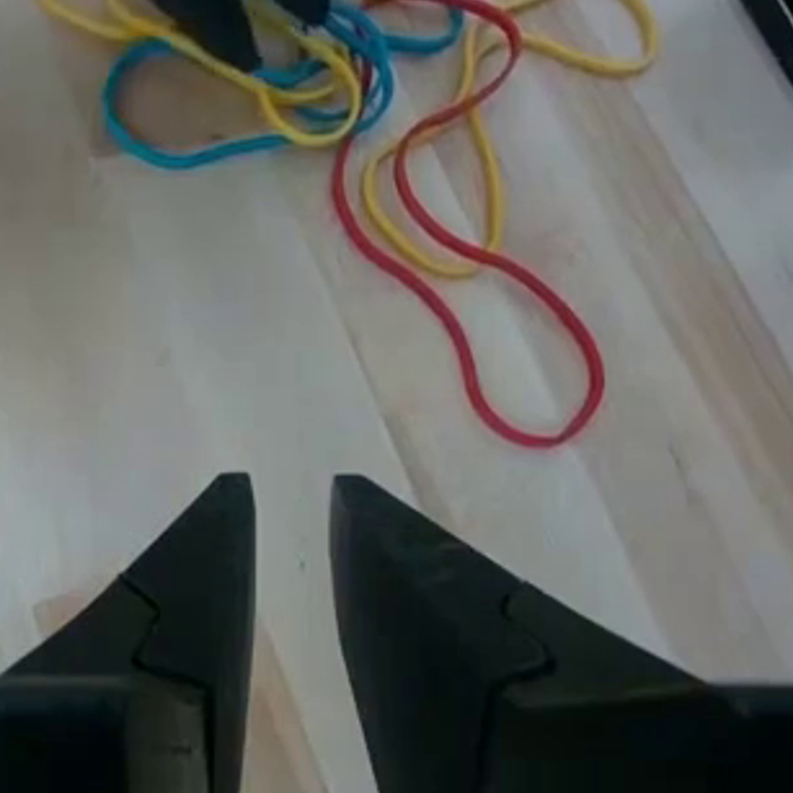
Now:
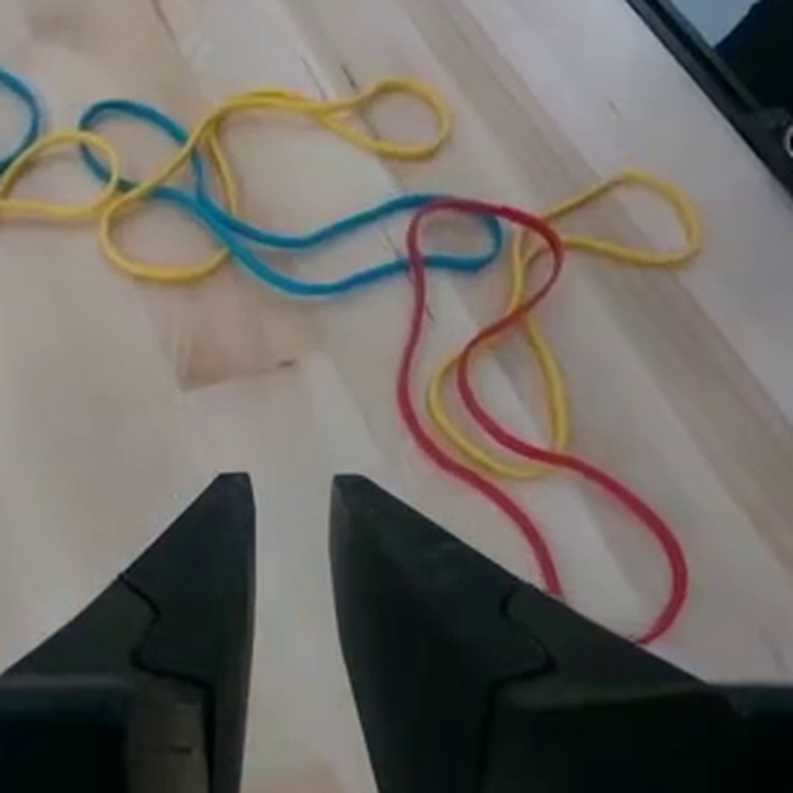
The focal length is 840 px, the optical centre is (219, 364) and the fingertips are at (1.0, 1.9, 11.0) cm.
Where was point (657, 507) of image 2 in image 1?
[580, 312]
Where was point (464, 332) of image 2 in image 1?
[405, 120]
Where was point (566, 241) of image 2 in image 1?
[524, 38]
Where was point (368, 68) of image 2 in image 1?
out of view
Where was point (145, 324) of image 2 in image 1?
[61, 78]
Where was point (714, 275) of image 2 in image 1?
[663, 90]
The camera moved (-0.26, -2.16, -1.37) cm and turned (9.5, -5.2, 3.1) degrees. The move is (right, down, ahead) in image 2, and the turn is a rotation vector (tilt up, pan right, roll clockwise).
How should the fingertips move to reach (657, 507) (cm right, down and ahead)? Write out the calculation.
In image 1: (580, 312)
Lens distortion: small
With the camera's turn undone = (580, 312) rotated by (-9.5, 5.2, -3.1) degrees = (675, 430)
Shift in y = 430 − 507 = -77 px
Pixels from centre = 430 − 364 = 66 px
Depth = (focal length × move down − pixels from centre × move ahead) / shift = (840 × (-2.16) − 66 × (-1.37)) / (-77) = (-1814.4 − (-90.42)) / (-77) = -1723.98 / (-77) = 22.4 cm
Right of the camera = (x − centre x) × depth / focal length = (657 − 219) × 22.4 / 840 = 11.7 cm
Down from the camera = (y − centre y) × depth / focal length = (507 − 364) × 22.4 / 840 = 3.8 cm
From the fingertips = (right, down, depth) − fingertips = (11.7, 3.8, 22.4) − (1.0, 1.9, 11.0) = (10.7, 1.9, 11.4) cm
Between the fingers? no
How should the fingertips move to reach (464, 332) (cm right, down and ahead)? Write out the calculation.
In image 1: (405, 120)
Lens distortion: small
With the camera's turn undone = (405, 120) rotated by (-9.5, 5.2, -3.1) degrees = (469, 250)
Shift in y = 250 − 332 = -82 px
Pixels from centre = 250 − 364 = -114 px
Depth = (focal length × move down − pixels from centre × move ahead) / shift = (840 × (-2.16) − (-114) × (-1.37)) / (-82) = (-1814.4 − 156.18) / (-82) = -1970.58 / (-82) = 24.0 cm
Right of the camera = (x − centre x) × depth / focal length = (464 − 219) × 24.0 / 840 = 7.0 cm
Down from the camera = (y − centre y) × depth / focal length = (332 − 364) × 24.0 / 840 = -0.9 cm
From the fingertips = (right, down, depth) − fingertips = (7.0, -0.9, 24.0) − (1.0, 1.9, 11.0) = (6.0, -2.8, 13.0) cm
Between the fingers? no
